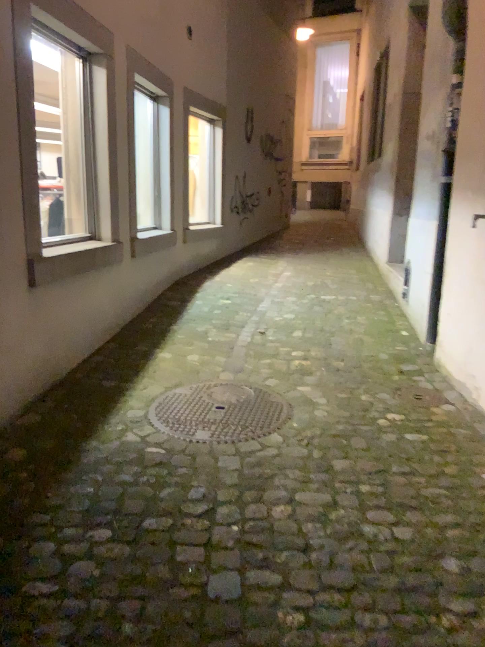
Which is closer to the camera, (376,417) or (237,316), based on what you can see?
(376,417)

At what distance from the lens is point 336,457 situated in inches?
87.4

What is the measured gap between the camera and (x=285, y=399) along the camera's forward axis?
2789 millimetres

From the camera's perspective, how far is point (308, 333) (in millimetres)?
3773

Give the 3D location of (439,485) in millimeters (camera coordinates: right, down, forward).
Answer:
(748, 638, 2031)

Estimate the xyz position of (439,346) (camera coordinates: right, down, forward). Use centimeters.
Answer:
(117, 18, 318)

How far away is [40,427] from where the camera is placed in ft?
8.06

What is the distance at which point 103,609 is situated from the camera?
4.87 feet

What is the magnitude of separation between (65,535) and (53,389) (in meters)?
1.20

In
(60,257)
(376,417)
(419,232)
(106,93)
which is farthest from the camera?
(419,232)

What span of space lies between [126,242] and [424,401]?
2.24 meters

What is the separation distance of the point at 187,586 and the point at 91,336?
206 centimetres

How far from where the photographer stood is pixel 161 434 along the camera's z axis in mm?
2410

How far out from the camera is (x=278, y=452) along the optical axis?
2264 mm

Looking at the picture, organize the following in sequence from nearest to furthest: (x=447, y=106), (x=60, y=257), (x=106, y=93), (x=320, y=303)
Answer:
(x=60, y=257), (x=447, y=106), (x=106, y=93), (x=320, y=303)

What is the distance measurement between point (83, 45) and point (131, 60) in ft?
2.41

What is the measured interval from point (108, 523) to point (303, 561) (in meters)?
0.66

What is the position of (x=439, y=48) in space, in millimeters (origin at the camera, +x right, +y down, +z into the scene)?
(1289, -1746, 3498)

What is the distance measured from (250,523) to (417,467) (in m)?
0.76

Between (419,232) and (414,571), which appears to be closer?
(414,571)

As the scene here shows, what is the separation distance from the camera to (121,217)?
3.68 meters

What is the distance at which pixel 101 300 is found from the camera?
346 cm

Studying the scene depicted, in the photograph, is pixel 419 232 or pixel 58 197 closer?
pixel 58 197
